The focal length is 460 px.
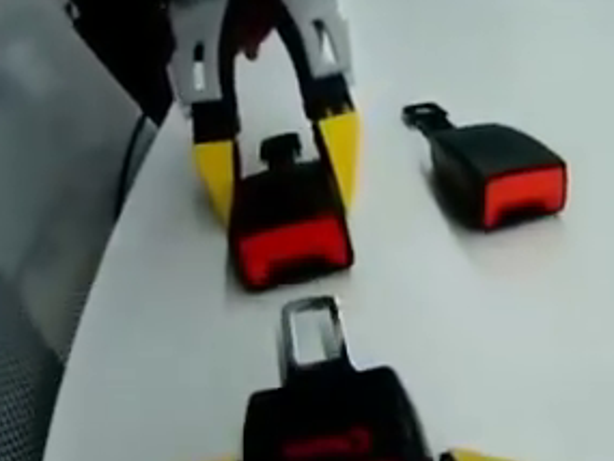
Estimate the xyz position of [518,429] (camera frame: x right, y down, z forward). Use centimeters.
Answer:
(6.5, 6.1, 12.0)

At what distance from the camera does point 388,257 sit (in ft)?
0.65

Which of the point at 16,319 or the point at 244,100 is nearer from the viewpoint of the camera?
the point at 16,319

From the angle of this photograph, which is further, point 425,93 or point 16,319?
point 425,93

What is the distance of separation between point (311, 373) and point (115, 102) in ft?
1.09

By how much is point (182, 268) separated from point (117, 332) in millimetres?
47

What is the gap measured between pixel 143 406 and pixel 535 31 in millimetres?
596

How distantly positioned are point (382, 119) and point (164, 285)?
19.6cm

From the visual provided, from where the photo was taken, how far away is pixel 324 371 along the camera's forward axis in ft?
0.45

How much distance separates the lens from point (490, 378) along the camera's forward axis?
0.453 feet

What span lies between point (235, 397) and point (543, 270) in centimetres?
13.3

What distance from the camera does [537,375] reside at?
134 mm

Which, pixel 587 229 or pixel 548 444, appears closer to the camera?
pixel 548 444

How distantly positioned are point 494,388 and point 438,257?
0.07 m

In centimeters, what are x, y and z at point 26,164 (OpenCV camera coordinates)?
(-17.6, -4.4, 24.7)

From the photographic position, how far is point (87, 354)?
183 mm

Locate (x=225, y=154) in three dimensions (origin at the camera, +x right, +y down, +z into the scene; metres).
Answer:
(-0.041, -0.038, 0.223)

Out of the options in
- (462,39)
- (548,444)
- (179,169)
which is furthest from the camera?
(462,39)

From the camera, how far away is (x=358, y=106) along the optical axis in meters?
0.35

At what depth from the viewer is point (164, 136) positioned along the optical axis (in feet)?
1.26

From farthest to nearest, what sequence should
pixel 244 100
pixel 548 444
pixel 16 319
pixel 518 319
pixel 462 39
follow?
pixel 462 39 > pixel 244 100 > pixel 16 319 > pixel 518 319 > pixel 548 444

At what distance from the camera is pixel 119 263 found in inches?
9.32

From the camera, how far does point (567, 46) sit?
17.24 inches
